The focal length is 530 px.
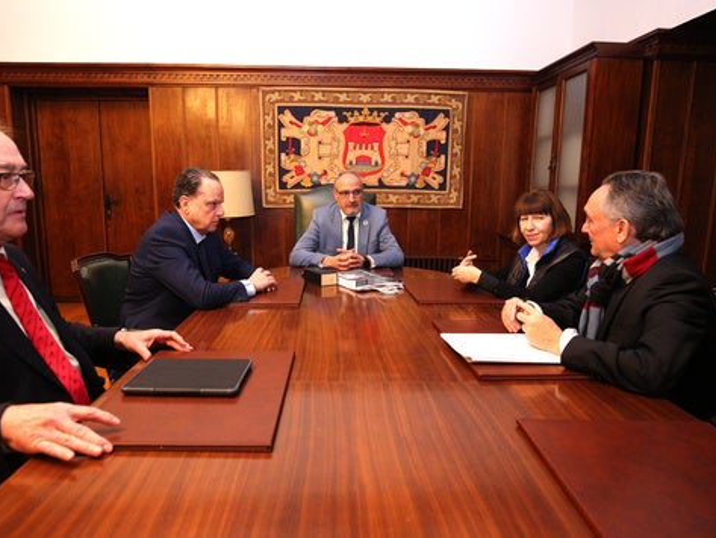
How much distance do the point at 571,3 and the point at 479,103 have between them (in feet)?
3.74

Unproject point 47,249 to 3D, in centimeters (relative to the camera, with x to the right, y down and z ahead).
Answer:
(-304, -19, 509)

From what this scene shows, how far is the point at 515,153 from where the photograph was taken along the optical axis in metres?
4.84

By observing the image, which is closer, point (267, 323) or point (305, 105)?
point (267, 323)

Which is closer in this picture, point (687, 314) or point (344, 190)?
point (687, 314)

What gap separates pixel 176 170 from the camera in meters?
4.66

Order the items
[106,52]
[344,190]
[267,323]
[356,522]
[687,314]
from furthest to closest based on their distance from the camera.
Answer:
[106,52]
[344,190]
[267,323]
[687,314]
[356,522]

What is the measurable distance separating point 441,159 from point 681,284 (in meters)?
3.62

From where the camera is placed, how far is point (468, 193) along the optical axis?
4891 millimetres

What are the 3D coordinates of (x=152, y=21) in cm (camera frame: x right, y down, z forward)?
(-177, -212, 449)

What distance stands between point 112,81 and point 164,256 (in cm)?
310

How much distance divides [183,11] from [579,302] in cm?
410

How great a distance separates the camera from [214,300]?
6.65 feet

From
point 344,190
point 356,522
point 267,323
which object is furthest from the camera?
point 344,190

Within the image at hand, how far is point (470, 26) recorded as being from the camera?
4.68 m

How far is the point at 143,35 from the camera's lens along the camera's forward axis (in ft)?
14.8

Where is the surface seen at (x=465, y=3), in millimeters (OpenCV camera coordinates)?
(931, -2301, 4650)

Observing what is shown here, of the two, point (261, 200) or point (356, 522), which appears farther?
point (261, 200)

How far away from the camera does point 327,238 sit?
11.1ft

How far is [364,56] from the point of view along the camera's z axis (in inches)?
184

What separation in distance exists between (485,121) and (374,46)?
1.18 metres

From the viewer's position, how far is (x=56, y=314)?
156 centimetres

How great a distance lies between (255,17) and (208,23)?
1.34 feet
